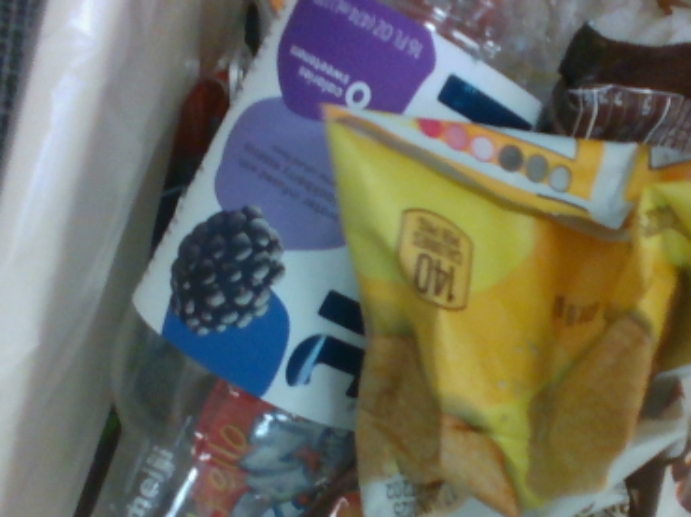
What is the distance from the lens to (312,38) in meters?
0.251

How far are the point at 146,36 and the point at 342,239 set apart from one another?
59 mm

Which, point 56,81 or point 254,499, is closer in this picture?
point 56,81

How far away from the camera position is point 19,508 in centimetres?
24.5

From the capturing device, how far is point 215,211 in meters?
0.256

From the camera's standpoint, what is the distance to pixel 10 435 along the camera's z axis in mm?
229

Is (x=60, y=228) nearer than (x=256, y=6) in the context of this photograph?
Yes

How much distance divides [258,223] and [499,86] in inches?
2.38

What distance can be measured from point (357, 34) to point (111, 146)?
57 mm

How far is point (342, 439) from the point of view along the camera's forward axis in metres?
0.286

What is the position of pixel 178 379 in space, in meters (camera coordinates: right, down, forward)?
(-0.040, 0.029, 0.272)

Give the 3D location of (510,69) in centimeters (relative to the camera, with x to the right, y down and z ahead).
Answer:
(3.7, -4.2, 25.3)

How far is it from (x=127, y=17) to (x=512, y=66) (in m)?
0.084

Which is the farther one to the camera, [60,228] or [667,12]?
[667,12]

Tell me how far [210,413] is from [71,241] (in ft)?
0.212

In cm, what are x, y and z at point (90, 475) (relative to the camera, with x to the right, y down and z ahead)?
(-6.5, 5.6, 29.0)

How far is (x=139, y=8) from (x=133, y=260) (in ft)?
0.226

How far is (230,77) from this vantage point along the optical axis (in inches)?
12.68

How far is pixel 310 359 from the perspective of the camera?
25.3 cm

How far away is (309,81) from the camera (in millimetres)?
250

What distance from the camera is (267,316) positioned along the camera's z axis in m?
0.250
